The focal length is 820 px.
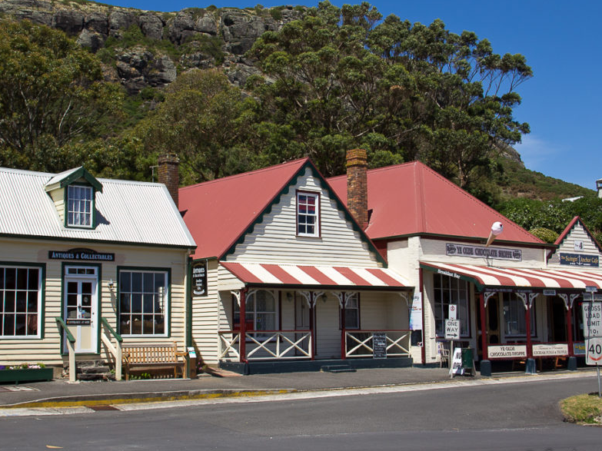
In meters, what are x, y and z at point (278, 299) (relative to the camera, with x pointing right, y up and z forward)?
(-0.72, -2.38, 26.40)

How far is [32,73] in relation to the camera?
42.3 meters

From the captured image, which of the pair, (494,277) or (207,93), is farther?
(207,93)

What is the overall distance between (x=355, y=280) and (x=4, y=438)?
51.1 feet

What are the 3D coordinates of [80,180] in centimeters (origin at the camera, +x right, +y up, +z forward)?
(-635, 128, 2345)

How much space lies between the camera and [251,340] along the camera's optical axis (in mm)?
25013

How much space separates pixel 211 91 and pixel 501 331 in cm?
3648

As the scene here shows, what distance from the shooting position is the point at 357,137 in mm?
50585

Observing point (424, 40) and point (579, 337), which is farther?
point (424, 40)

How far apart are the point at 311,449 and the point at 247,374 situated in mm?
12156

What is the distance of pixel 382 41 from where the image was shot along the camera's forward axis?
60.7m

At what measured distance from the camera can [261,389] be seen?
67.1 feet

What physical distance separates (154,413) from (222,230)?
436 inches

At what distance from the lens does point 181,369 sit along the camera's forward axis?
75.2 feet

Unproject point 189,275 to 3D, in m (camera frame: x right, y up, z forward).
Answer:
(-3.39, -1.52, 24.84)

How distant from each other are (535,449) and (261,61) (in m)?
44.5

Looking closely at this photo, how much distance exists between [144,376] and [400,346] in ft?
31.3

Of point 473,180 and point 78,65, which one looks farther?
point 473,180

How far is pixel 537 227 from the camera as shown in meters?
51.5

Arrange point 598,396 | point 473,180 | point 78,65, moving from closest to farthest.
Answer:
1. point 598,396
2. point 78,65
3. point 473,180

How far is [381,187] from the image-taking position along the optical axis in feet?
106

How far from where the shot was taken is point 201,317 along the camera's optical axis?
2548 cm

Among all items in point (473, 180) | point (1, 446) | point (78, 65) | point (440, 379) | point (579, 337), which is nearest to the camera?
point (1, 446)
